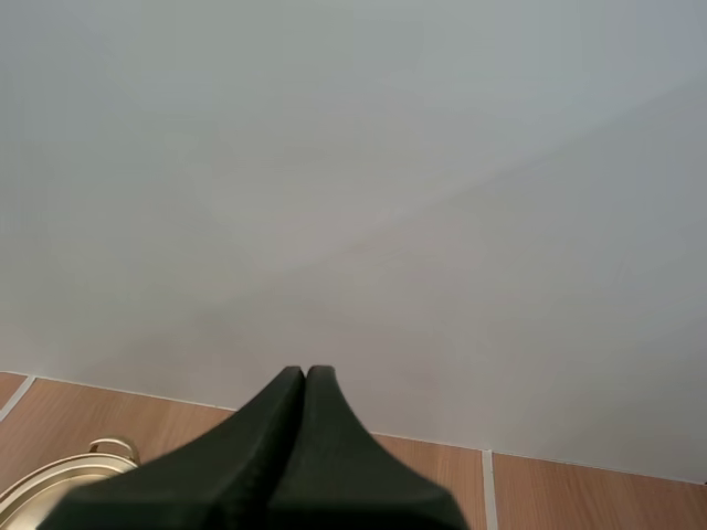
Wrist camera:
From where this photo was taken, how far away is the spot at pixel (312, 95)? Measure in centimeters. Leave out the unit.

28.5

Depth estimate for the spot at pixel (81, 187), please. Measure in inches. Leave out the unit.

14.1

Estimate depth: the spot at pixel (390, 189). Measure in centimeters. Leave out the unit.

32.0

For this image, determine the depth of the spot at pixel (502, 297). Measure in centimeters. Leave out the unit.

36.8

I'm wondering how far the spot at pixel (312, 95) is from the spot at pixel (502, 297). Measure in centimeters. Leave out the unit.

22.5

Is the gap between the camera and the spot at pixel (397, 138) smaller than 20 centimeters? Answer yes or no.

No.

